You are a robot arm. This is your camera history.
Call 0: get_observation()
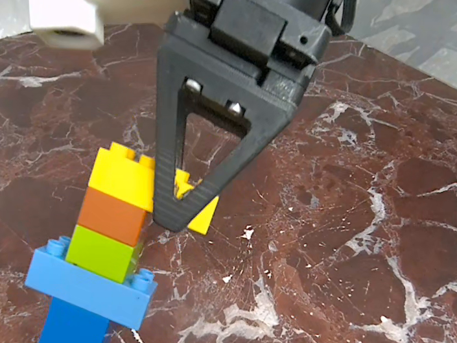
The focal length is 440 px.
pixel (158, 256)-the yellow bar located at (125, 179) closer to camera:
the yellow bar located at (125, 179)
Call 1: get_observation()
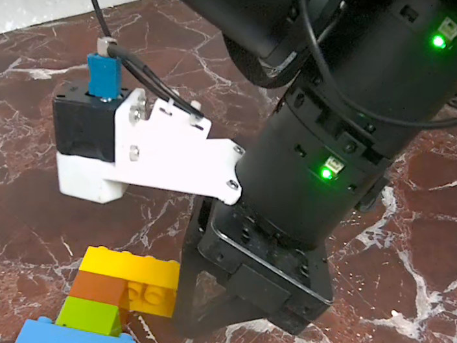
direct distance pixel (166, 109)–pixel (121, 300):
4.4in
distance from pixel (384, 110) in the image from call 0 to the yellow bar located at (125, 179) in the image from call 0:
16.0in
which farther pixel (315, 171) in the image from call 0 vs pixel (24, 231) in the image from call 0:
pixel (315, 171) in the image from call 0
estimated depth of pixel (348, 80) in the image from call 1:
7.1in
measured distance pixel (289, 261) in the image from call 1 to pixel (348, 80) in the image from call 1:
2.9in
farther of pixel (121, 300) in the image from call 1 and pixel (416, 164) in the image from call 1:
pixel (416, 164) in the image from call 1
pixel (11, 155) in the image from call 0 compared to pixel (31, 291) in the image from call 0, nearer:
pixel (31, 291) in the image from call 0
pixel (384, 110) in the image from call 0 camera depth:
21.4in
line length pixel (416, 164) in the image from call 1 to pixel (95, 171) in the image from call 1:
13.7in
